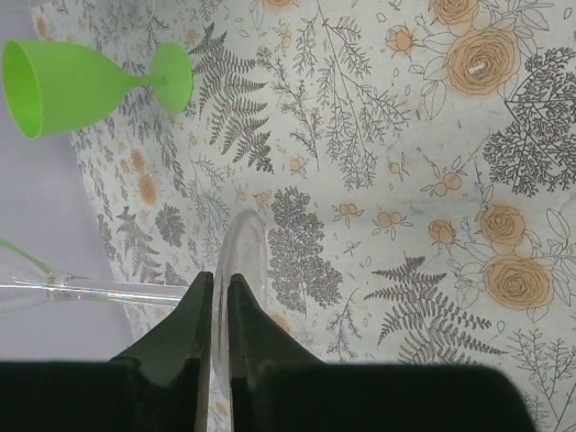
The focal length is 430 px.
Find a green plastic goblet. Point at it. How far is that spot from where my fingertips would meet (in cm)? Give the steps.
Where the fingertips would meet: at (219, 279), depth ≈ 14.9 cm
Green plastic goblet: at (63, 87), depth ≈ 35.5 cm
Ahead = object depth − fingertip depth = 35.5 − 14.9 = 20.6 cm
Right of the fingertips ≈ -13.6 cm
Down from the fingertips ≈ -13.4 cm
Total distance = √(ahead² + right² + down²) = √(20.6² + (-13.6)² + (-13.4)²) = 28.1 cm
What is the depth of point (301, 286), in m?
0.427
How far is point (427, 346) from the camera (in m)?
0.347
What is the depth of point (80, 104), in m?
0.374
